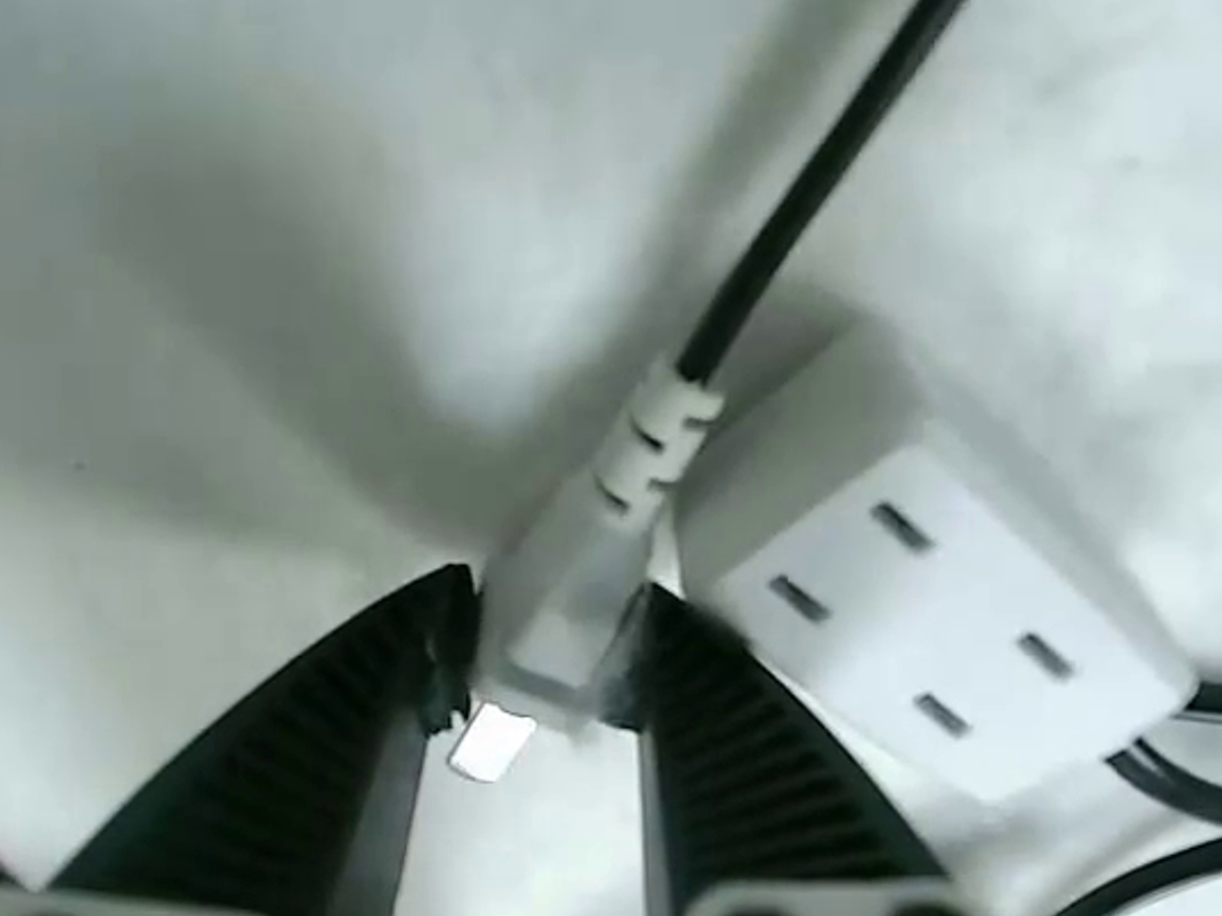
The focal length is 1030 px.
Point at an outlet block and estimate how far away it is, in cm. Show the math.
Pixel: (944, 636)
Edges: (741, 421), (1122, 749)
Span in the image = √((1122 − 741)² + (749 − 421)²) = 503 px
Actual span ≈ 5.2 cm
Distance = focal length × actual span / span in the image = 1030 × 5.2 / 503 = 10.6 cm
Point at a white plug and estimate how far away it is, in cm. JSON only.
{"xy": [590, 549], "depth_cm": 11.0}
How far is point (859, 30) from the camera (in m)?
0.092
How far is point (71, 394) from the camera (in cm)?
11.6
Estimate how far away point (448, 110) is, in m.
0.097
